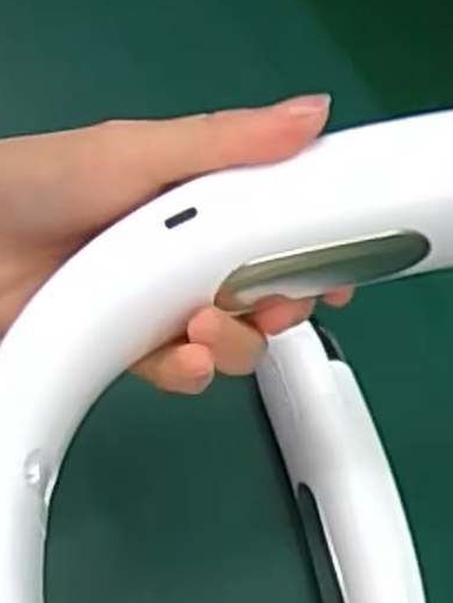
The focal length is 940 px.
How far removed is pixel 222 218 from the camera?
241mm

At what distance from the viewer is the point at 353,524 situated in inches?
14.54

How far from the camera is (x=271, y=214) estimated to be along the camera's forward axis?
243 millimetres

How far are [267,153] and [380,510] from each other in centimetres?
17.8

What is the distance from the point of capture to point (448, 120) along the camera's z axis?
0.253 metres

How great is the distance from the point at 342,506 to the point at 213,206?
16.9 cm

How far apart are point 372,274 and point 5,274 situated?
0.103 metres

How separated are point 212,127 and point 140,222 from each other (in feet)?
0.104

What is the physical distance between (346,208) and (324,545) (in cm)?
17.2

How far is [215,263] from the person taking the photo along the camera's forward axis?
242mm

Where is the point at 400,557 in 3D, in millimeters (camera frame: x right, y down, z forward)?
(63, 93, 370)

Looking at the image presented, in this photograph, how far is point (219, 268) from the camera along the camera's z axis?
24.3 cm

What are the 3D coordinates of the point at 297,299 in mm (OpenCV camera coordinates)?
(20, -1, 273)

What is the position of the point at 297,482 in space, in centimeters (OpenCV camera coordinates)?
(2.6, 6.8, 37.9)

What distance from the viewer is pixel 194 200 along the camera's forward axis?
24.3 cm

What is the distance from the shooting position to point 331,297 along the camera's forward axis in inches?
11.07

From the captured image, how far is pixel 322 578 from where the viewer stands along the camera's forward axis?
372 millimetres
